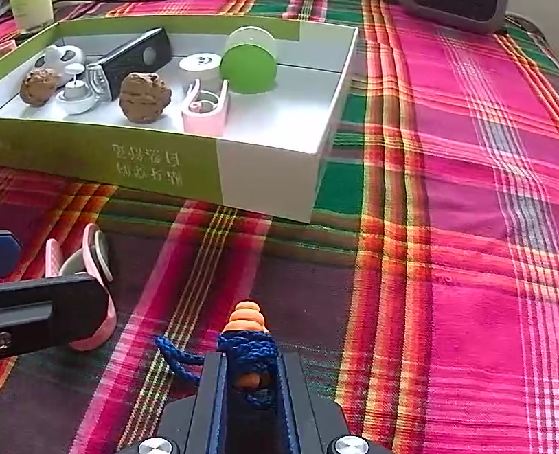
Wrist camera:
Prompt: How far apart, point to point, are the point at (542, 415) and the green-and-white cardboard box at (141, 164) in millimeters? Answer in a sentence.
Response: The point at (542, 415) and the green-and-white cardboard box at (141, 164) are 187 mm apart.

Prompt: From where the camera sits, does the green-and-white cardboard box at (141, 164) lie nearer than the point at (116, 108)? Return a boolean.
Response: True

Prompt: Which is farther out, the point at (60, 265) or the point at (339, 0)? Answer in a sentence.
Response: Between the point at (60, 265) and the point at (339, 0), the one lying at greater depth is the point at (339, 0).

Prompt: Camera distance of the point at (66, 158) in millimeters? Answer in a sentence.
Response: By my estimate, the point at (66, 158) is 185 mm from the camera.

